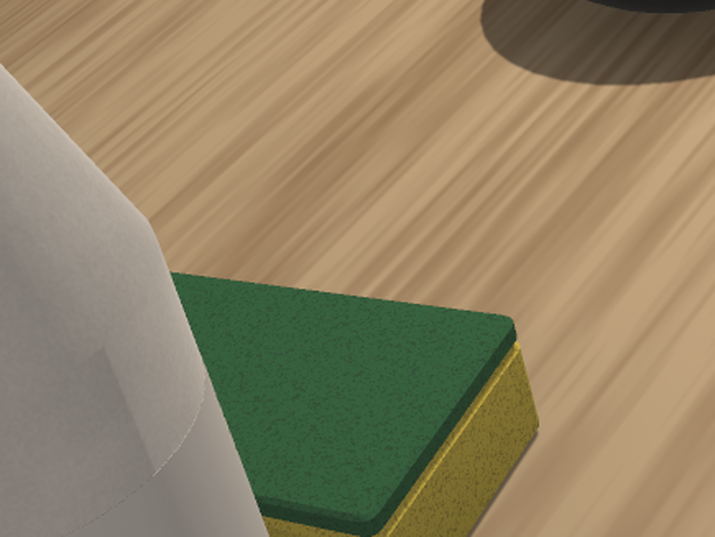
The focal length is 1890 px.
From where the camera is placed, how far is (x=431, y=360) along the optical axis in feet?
1.353

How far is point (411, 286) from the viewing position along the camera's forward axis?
496mm

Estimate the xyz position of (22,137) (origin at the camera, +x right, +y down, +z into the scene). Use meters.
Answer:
(-0.044, -0.017, 0.251)

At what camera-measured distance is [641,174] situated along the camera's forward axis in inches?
20.16

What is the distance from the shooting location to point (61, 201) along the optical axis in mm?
253

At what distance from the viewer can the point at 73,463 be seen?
0.256 meters

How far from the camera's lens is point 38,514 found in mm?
257

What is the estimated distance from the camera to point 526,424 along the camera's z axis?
0.427 m

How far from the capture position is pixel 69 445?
10.01 inches

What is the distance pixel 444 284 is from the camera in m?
0.493
